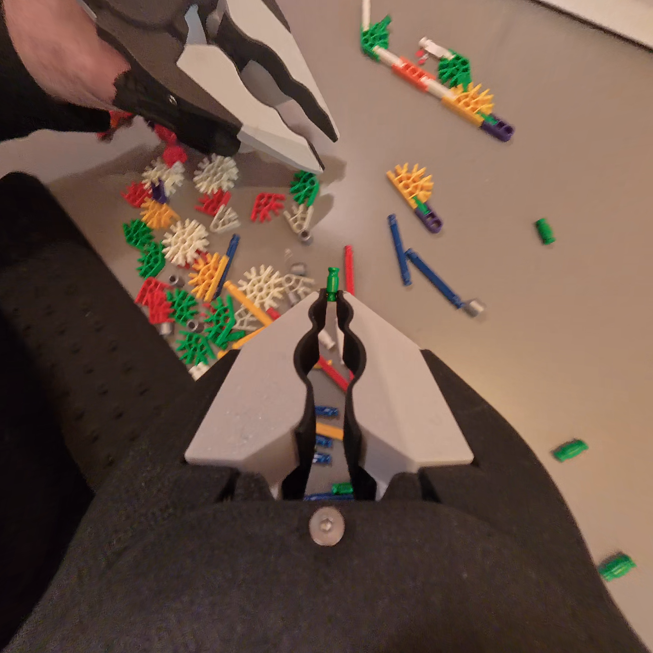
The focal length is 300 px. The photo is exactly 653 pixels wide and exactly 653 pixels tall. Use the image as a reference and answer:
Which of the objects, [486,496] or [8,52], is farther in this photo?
[8,52]

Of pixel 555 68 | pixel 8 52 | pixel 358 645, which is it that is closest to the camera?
pixel 358 645

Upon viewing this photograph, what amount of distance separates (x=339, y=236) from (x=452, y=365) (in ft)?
0.409

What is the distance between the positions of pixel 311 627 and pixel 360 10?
0.395 metres

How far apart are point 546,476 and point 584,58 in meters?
0.316

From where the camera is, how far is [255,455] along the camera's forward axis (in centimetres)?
6.5

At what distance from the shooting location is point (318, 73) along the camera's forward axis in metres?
0.259

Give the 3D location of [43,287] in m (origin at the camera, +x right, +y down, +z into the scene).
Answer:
(-0.232, -0.032, 0.246)

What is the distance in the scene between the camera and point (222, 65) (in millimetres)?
167

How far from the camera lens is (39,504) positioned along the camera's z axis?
0.192 m

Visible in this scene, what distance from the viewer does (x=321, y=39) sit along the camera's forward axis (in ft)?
0.867

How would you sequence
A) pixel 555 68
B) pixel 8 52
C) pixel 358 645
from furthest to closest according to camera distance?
1. pixel 555 68
2. pixel 8 52
3. pixel 358 645

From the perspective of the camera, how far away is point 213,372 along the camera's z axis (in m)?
0.086

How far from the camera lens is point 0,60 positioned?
6.98 inches

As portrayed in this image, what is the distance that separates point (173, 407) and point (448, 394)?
0.071m

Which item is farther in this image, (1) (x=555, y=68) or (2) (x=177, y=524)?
(1) (x=555, y=68)

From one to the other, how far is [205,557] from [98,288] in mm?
265

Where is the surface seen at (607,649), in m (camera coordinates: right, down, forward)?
(0.037, 0.042, 0.039)

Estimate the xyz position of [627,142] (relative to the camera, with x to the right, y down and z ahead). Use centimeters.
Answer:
(20.9, -12.8, 20.0)

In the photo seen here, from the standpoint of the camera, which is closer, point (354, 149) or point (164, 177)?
point (354, 149)

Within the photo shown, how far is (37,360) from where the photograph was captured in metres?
0.233

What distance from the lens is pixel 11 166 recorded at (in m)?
0.308

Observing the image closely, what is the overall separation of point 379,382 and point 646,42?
0.330 metres
